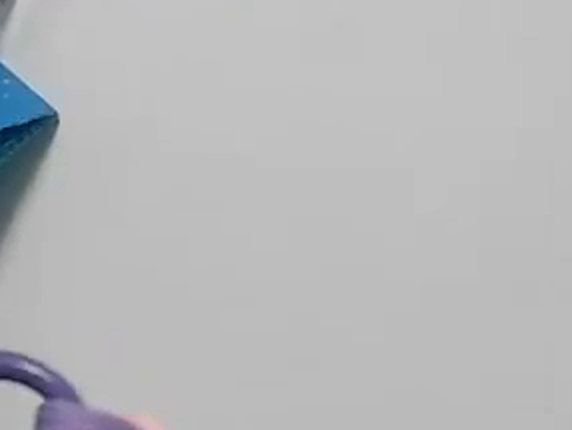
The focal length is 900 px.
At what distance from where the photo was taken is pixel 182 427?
0.478m

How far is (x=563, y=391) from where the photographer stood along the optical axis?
1.290 feet

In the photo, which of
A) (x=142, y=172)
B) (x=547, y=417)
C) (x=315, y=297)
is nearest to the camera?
(x=547, y=417)

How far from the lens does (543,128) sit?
41.1 centimetres

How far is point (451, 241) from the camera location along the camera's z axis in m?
0.423

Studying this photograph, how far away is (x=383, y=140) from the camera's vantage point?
1.459 feet

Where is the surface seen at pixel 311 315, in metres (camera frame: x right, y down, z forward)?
(0.013, 0.050, 0.450)

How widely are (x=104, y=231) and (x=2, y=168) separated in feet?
0.293

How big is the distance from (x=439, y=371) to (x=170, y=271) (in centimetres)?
15.9

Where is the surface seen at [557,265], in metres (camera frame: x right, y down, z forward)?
(0.117, 0.023, 0.400)

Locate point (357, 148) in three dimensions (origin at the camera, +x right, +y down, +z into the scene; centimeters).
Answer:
(3.5, -3.2, 45.0)

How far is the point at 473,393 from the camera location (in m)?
0.410

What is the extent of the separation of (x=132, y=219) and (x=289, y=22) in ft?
0.448

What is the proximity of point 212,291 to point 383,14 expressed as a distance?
0.535 feet

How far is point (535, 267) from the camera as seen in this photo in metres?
0.404

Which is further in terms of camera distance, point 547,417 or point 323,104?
point 323,104

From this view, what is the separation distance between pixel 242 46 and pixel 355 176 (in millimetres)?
99

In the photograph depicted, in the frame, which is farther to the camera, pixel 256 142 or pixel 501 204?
pixel 256 142

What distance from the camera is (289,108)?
47.0 centimetres

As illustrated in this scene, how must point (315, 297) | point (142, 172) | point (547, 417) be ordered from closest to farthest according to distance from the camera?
point (547, 417) < point (315, 297) < point (142, 172)

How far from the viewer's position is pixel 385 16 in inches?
17.83

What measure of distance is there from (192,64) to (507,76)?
171 millimetres

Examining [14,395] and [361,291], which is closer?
[361,291]
